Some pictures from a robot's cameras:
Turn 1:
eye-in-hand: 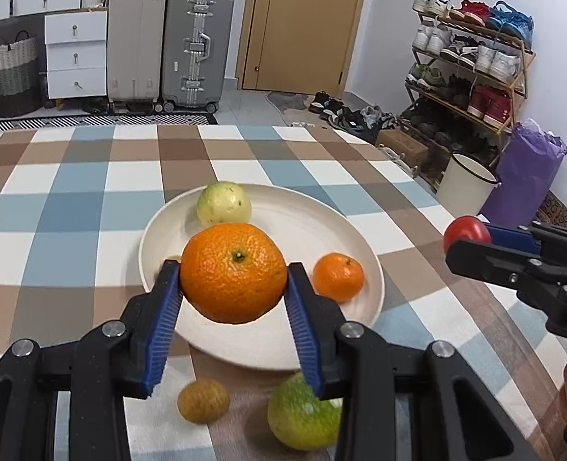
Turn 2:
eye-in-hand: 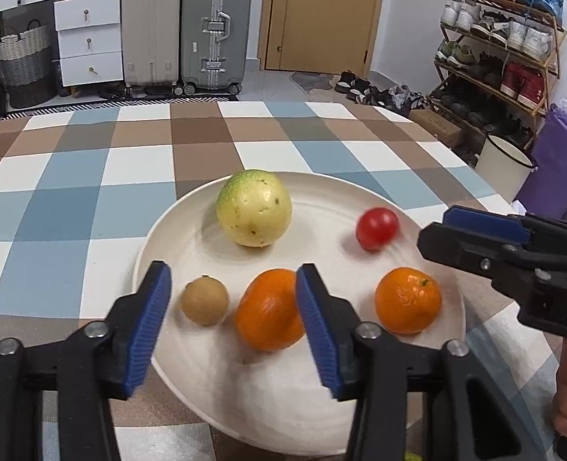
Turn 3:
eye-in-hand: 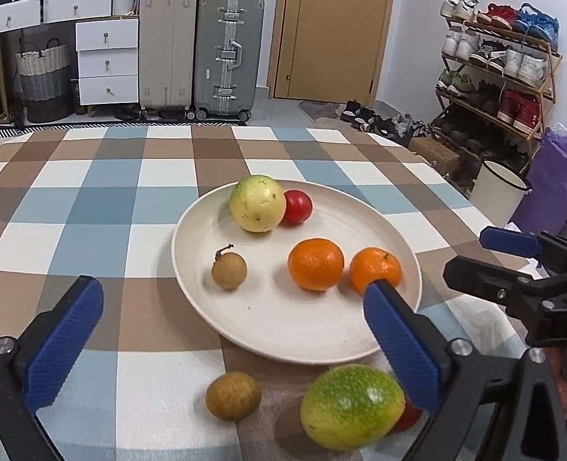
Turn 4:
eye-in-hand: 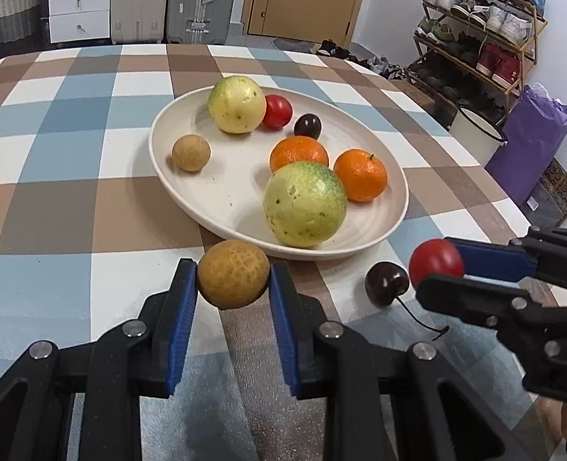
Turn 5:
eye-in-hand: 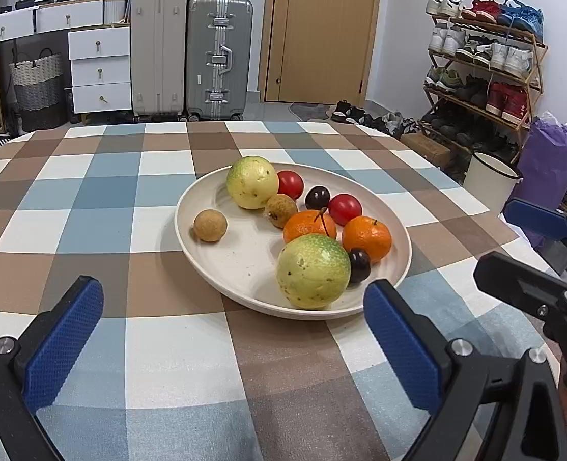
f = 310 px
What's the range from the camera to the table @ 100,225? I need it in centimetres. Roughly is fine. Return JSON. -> {"result_cm": 29}
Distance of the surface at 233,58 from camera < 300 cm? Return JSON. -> {"result": true}
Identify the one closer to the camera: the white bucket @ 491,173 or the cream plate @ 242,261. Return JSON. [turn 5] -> {"result": "cream plate"}
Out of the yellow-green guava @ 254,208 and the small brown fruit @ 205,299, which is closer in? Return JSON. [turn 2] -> {"result": "small brown fruit"}
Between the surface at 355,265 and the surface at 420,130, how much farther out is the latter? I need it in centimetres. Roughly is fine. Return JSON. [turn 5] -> {"result_cm": 172}
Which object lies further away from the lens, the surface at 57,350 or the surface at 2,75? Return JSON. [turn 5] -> {"result": "surface at 2,75"}
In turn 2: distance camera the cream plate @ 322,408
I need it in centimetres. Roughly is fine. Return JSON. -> {"result_cm": 16}
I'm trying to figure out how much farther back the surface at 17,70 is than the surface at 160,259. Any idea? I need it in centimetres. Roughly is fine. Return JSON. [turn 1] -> {"result_cm": 94}
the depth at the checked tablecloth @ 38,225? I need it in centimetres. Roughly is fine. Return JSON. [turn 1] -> {"result_cm": 27}
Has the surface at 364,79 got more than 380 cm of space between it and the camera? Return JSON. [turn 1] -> {"result": false}
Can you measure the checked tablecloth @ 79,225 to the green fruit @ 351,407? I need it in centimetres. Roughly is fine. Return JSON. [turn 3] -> {"result_cm": 30}
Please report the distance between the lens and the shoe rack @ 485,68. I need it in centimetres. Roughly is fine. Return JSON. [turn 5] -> {"result_cm": 129}
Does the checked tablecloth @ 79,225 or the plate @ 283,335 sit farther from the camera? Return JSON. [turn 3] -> {"result": "checked tablecloth"}
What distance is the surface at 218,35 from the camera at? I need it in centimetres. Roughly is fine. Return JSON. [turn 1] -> {"result_cm": 160}
